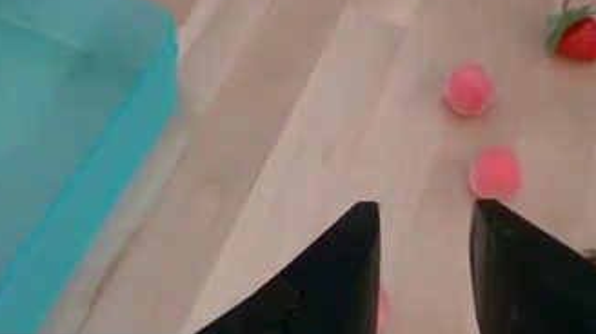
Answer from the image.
Tell me whether the jaws would still fall short of the pale pink fruit once pushed 50cm along their axis. (Y/N) Answer: N
Must the jaws be moved left so they line up with the pale pink fruit? (Y/N) Answer: N
